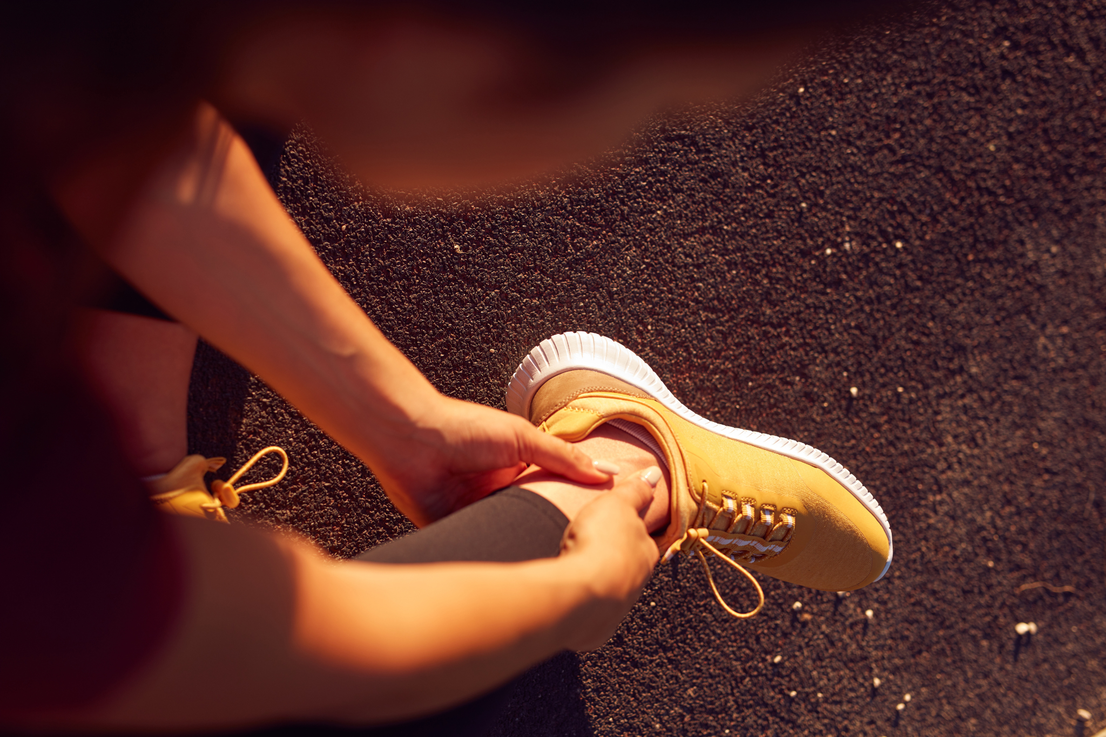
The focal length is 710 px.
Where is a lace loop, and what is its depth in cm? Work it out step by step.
Location: (733, 564)
Opposite edges: (689, 530), (755, 614)
Size in the image = √((755 − 689)² + (614 − 530)²) = 107 px
Physical size ≈ 6.0 cm
Distance = focal length × physical size / size in the image = 710 × 6.0 / 107 = 39.8 cm
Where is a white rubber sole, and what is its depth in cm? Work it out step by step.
Location: (653, 384)
Opposite edges: (530, 352), (882, 507)
Size in the image = √((882 − 530)² + (507 − 352)²) = 385 px
Physical size ≈ 24.6 cm
Distance = focal length × physical size / size in the image = 710 × 24.6 / 385 = 45.4 cm
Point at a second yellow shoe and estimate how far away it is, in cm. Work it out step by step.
Location: (712, 469)
Opposite edges: (526, 356), (885, 571)
Size in the image = √((885 − 526)² + (571 − 356)²) = 418 px
Physical size ≈ 26.3 cm
Distance = focal length × physical size / size in the image = 710 × 26.3 / 418 = 44.7 cm
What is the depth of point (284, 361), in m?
0.275
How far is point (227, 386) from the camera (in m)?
0.433
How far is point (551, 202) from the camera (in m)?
0.475
